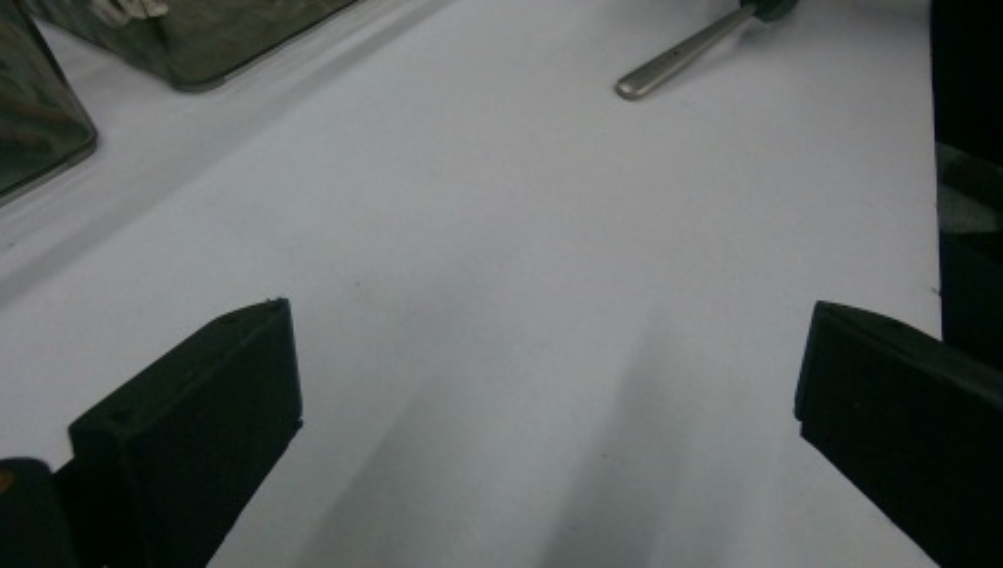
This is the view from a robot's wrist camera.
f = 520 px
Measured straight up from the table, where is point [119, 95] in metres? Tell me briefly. It's 0.000 m up.
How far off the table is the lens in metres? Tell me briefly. It's 0.125 m up.
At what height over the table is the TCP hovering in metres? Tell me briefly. The drop is 0.031 m.
